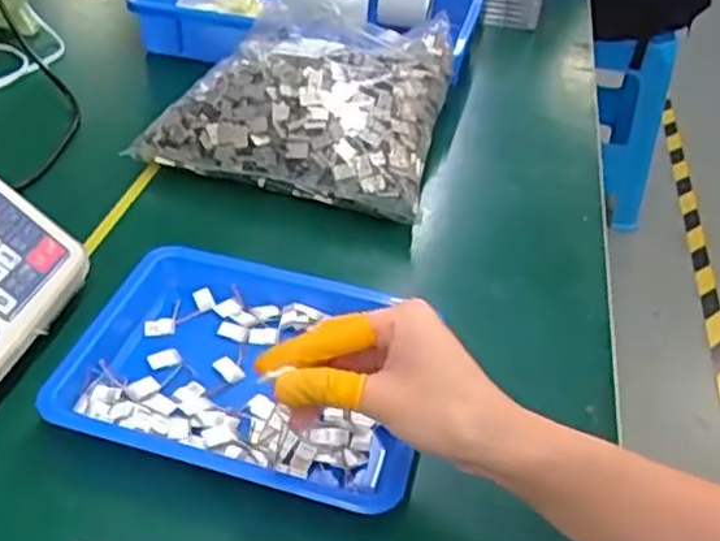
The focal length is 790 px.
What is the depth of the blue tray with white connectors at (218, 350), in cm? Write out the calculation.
Edges: (53, 371), (413, 475)
Actual span ≈ 23.7 cm
Span in pixels = √((413 − 53)² + (475 − 371)²) = 375 px
Distance from the camera = focal length × actual span ÷ span in pixels = 790 × 23.7 ÷ 375 = 49.9 cm
